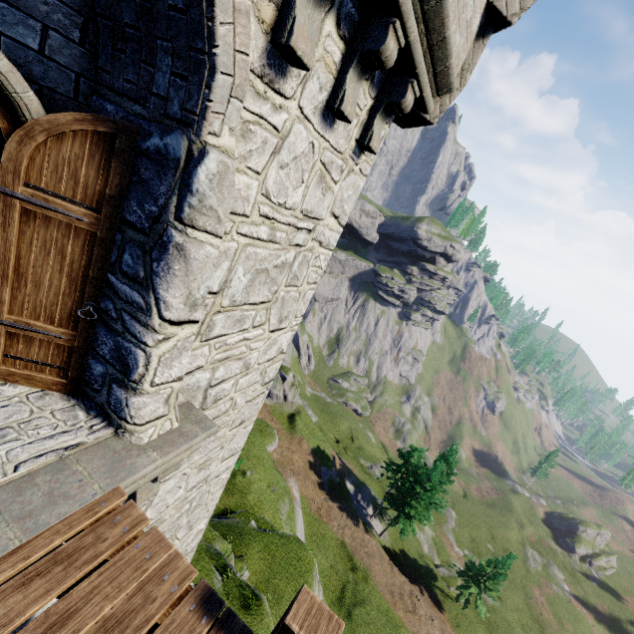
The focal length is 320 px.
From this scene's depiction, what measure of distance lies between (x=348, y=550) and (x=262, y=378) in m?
38.6

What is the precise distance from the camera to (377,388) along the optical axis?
7848 cm

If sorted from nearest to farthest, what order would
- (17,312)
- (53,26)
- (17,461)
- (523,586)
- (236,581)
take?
(53,26)
(17,461)
(17,312)
(236,581)
(523,586)

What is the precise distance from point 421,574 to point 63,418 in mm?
49964

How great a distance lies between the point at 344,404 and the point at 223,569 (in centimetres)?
5637

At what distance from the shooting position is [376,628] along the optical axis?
28.6 metres

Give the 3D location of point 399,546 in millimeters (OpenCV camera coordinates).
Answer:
(10673, 29776, 41294)

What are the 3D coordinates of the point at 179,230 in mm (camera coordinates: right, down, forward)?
(-1039, -653, 2421)

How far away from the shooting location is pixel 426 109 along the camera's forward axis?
4438 millimetres

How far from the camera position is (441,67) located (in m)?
3.93

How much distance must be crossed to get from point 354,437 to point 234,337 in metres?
62.0

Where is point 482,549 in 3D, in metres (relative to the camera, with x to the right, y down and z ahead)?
(28.39, 39.79, 54.47)

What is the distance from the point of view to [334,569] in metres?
32.2

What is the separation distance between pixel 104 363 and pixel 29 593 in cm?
167

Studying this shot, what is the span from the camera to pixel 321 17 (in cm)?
245

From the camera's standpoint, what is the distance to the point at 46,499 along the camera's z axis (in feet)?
7.81

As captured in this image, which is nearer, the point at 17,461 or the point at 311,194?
the point at 17,461

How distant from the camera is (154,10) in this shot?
208cm

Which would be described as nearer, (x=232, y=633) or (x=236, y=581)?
(x=232, y=633)

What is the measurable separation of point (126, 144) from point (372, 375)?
80196 millimetres

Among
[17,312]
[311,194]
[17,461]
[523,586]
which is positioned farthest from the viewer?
[523,586]

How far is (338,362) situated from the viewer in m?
76.8
